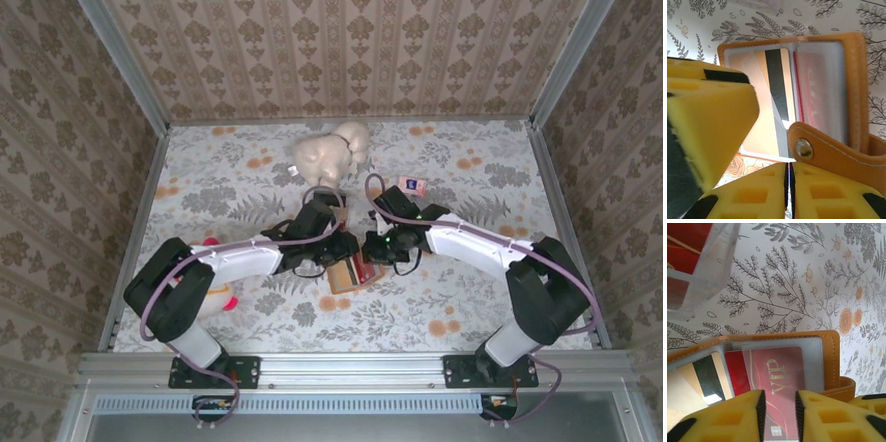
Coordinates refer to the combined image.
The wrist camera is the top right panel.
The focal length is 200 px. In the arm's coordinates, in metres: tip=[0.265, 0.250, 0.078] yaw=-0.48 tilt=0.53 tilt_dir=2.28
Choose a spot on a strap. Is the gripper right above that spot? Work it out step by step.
Strap: pixel (837, 151)
Spot straight below the gripper: (831, 121)
Offset right in the picture ≈ 0.022 m
Offset up in the picture ≈ 0.020 m, ignoring height (the point only appears below the landing spot because of the viewpoint)
Picture right, in the arm's axes = (cos(yaw), sin(yaw)) = (cos(-0.48), sin(-0.48)) = (0.887, -0.462)
Picture up, in the arm's axes = (-sin(yaw), cos(yaw)) = (0.462, 0.887)
Move = offset right * picture right + offset up * picture up = 0.022 * (0.887, -0.462) + 0.020 * (0.462, 0.887) = (0.029, 0.008) m
Goal = tip + move = (0.265, 0.250) + (0.029, 0.008) = (0.294, 0.258) m
Distance to move = sqrt(0.029^2 + 0.008^2) = 0.030 m
Lined up (within 0.02 m)? 0.030 >= 0.02, so no
